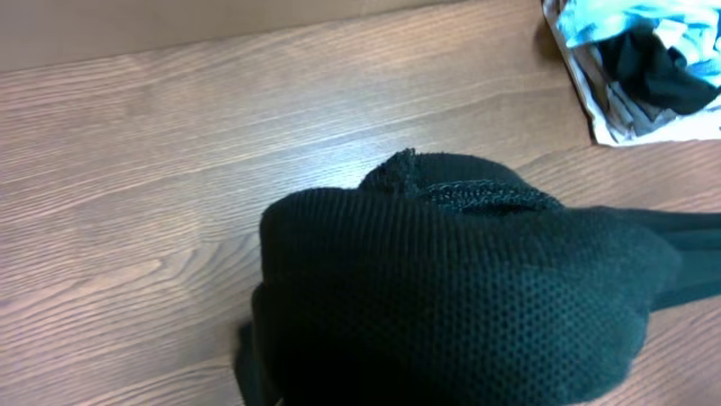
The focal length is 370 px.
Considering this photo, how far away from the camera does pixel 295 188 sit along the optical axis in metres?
0.454

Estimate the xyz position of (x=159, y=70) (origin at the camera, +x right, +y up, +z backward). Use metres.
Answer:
(-0.250, 0.165, -0.449)

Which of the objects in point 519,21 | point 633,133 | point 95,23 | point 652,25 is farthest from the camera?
point 519,21

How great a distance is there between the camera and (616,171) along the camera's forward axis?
542mm

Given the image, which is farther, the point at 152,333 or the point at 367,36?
the point at 367,36

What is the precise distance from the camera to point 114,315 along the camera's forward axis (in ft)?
1.294

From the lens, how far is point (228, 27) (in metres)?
0.453

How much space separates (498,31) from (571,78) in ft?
0.439

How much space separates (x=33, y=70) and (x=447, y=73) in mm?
516

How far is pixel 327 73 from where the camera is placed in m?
0.487

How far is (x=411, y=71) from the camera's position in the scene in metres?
0.510

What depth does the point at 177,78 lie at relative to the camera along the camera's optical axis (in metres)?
0.451

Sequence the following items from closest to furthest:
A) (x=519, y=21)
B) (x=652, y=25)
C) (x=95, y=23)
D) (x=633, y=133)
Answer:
(x=95, y=23) → (x=652, y=25) → (x=633, y=133) → (x=519, y=21)

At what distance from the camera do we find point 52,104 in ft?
1.381

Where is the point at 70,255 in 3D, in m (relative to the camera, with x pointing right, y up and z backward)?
(-0.319, -0.056, -0.397)

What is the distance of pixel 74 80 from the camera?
1.410 feet

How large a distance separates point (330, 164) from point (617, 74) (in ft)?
1.304

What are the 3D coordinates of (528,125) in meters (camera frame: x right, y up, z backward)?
(0.242, 0.113, -0.529)

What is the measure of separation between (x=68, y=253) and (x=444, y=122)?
0.479m

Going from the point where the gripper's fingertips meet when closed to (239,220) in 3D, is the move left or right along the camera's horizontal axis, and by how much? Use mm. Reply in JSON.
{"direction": "left", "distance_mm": 144}

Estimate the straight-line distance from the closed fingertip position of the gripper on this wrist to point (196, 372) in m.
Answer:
0.383

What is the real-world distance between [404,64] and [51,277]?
1.624 feet

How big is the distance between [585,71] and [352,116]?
35.6cm

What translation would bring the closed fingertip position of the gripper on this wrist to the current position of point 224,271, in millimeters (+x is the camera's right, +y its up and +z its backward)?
(-157, -44, -327)

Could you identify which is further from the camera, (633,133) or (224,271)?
(633,133)

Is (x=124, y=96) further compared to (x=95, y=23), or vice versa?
(x=124, y=96)

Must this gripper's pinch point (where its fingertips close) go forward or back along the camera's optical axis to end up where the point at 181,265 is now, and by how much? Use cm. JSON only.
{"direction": "forward", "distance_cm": 32.0}
